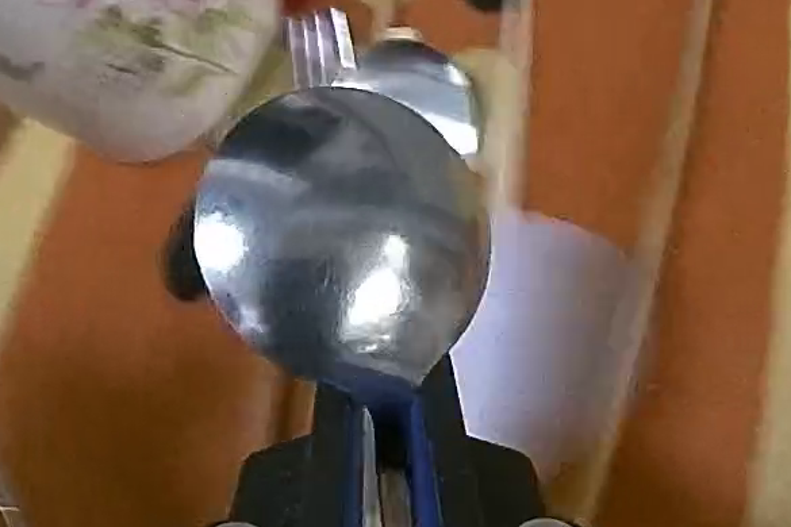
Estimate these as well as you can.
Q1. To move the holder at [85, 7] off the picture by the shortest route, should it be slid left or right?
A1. left

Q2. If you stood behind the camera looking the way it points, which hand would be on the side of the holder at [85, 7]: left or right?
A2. left

